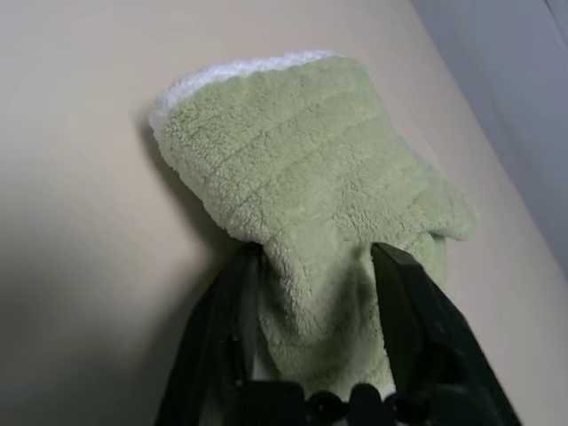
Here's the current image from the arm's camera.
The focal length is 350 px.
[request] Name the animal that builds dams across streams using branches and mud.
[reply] The beaver
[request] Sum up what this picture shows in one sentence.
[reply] A black gripper is positioned at a soft, pale green cloth with a white edge, over a plain, pale surface.
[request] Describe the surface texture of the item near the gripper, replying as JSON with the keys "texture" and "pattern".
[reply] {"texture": "fluffy", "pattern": "parallel ridges"}
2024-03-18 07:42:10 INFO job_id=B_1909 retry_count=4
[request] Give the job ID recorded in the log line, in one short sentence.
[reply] The job ID is B_1909.
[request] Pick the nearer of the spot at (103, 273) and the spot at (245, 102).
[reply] spot at (103, 273)
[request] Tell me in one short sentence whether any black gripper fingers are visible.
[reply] Yes, black gripper fingers are visible.
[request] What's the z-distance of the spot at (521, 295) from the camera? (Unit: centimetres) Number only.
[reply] 48.2
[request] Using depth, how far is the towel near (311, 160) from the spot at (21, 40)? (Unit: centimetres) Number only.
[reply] 9.5
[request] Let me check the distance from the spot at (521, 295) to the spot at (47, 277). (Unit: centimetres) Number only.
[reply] 56.1
